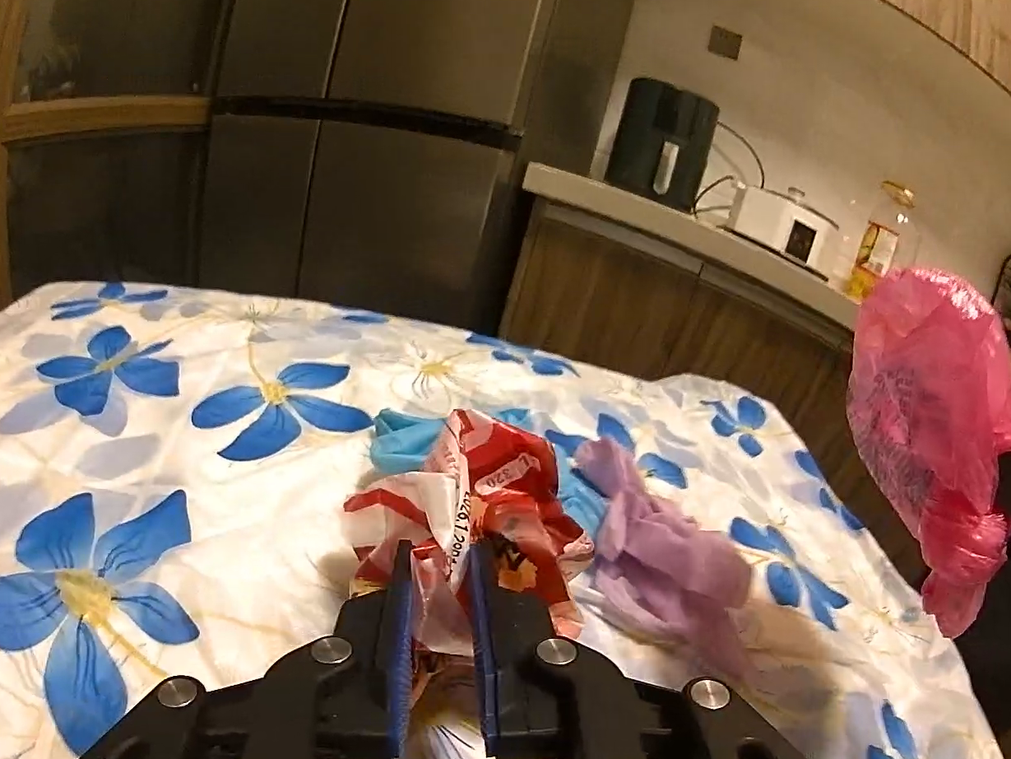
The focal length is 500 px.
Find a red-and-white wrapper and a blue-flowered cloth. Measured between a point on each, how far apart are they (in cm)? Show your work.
Red-and-white wrapper: pixel (489, 478), depth ≈ 14.0 cm
Blue-flowered cloth: pixel (100, 500), depth ≈ 16.7 cm
Difference in the image plane ≈ 15.2 cm
Depth difference = 16.7 - 14.0 = 2.7 cm
Total distance = √(difference in the image plane² + depth difference²) = √(15.2² + 2.7²) = 15.4 cm
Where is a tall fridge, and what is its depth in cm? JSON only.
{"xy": [406, 55], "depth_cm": 65.4}
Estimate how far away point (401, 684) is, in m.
0.075
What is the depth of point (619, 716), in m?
0.062
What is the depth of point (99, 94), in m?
0.670
